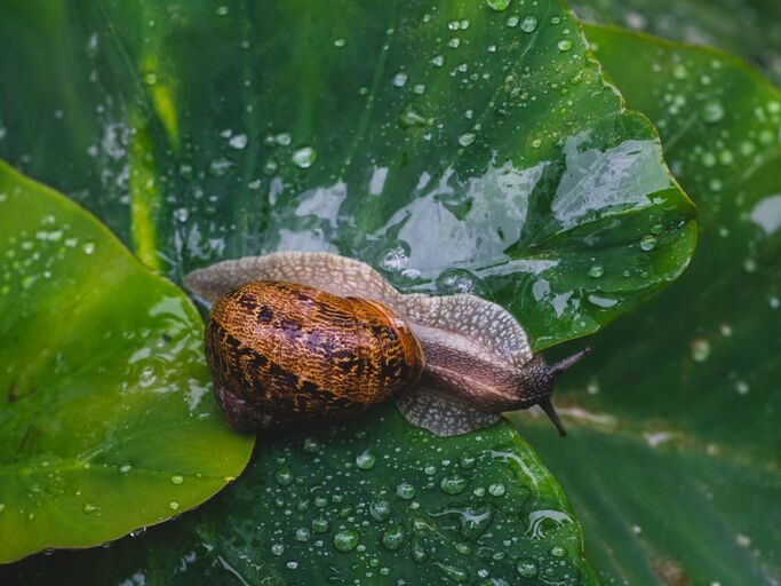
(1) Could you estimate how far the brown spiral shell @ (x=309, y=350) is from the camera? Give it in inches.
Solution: 6.9
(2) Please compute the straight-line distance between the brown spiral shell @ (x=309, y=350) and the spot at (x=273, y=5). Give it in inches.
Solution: 2.0
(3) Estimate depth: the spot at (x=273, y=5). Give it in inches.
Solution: 7.2
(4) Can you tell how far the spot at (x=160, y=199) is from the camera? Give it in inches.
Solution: 7.5
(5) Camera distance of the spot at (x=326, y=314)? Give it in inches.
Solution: 7.0
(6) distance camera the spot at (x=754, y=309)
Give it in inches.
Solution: 8.2
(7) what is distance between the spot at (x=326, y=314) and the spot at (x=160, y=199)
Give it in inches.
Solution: 1.3
